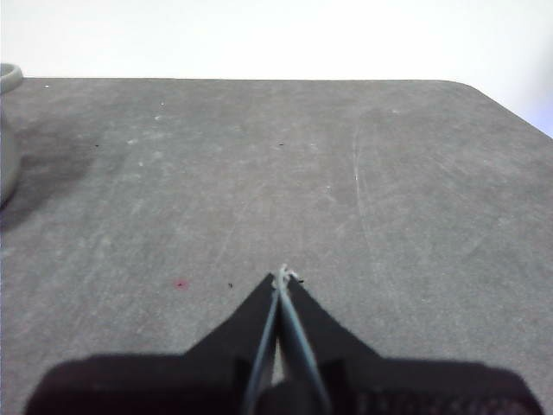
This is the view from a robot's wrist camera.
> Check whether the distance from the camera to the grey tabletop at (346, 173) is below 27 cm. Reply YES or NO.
NO
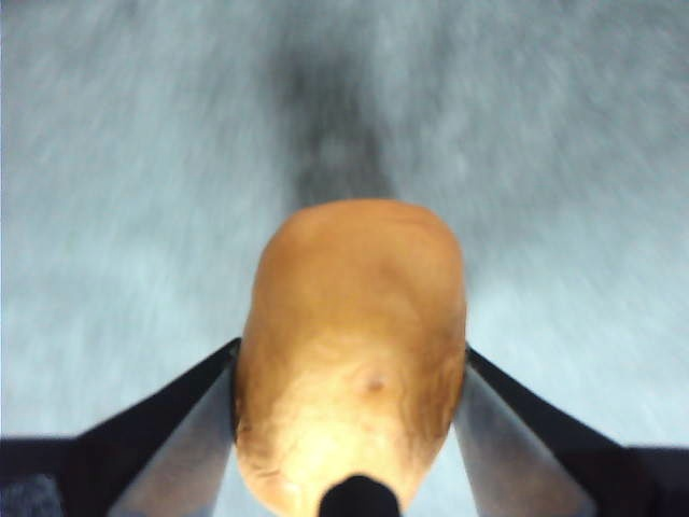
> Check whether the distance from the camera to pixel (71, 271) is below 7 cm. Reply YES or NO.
NO
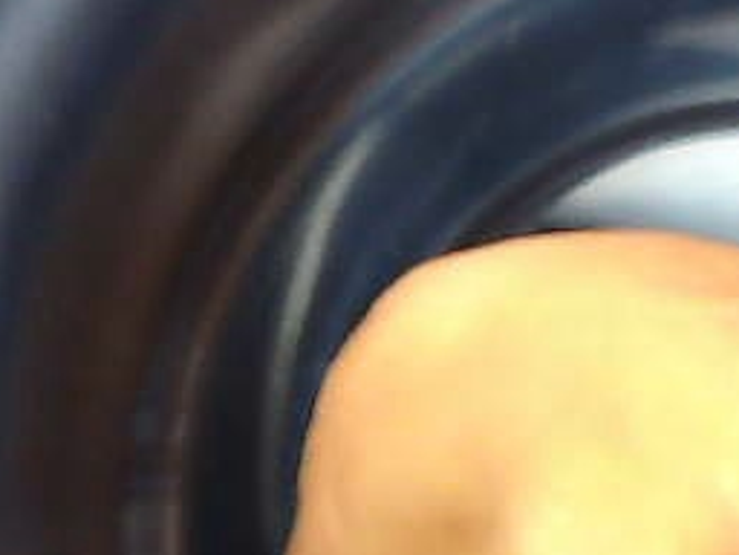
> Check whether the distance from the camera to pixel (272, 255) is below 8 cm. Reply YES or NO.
NO
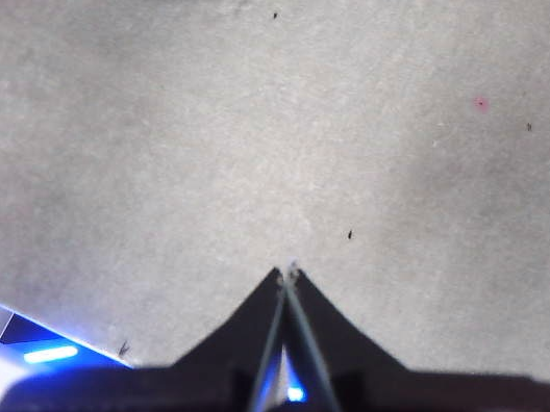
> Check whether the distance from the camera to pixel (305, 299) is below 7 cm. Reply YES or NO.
NO
